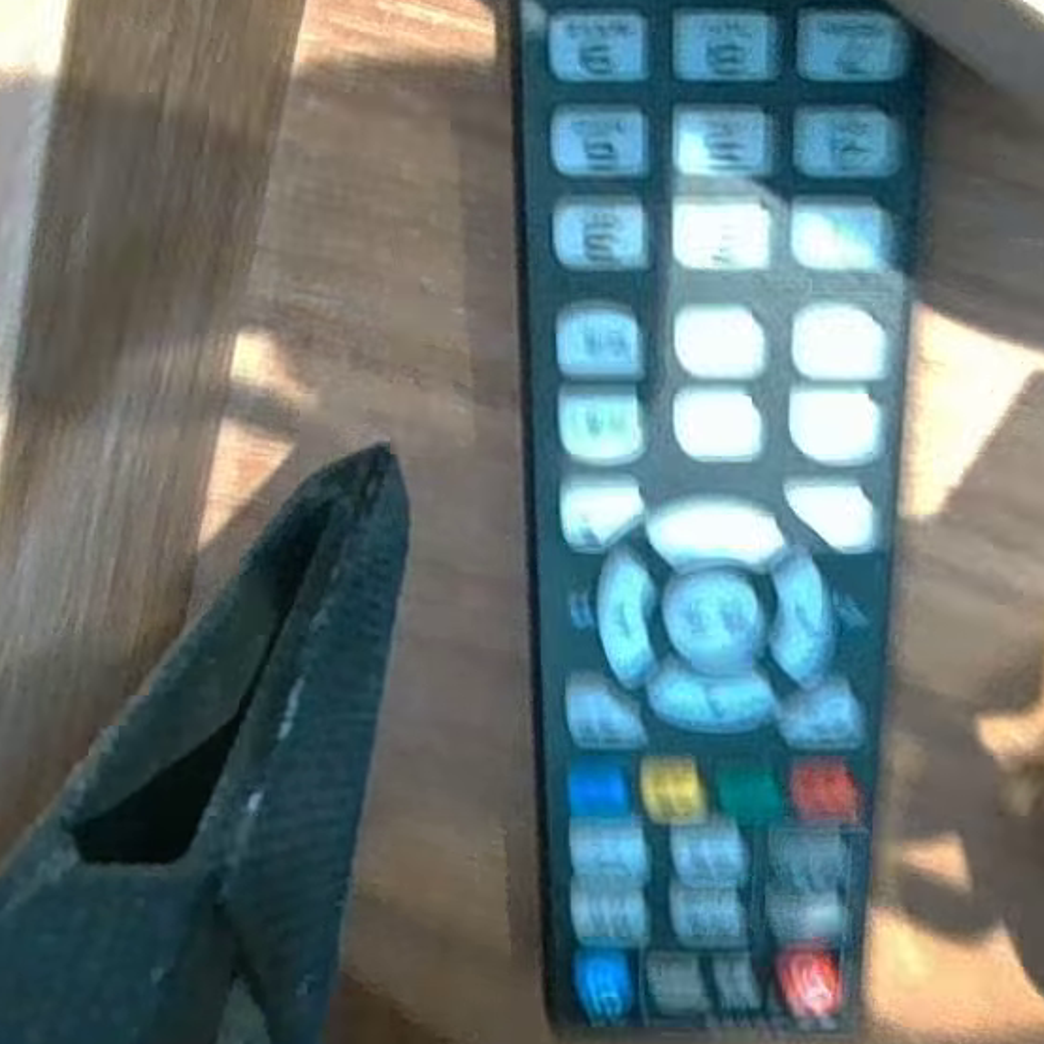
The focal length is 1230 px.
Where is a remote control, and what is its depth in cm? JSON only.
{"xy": [718, 80], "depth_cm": 14.2}
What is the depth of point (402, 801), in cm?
18.8
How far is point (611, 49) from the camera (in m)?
0.142
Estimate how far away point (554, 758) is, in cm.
16.6
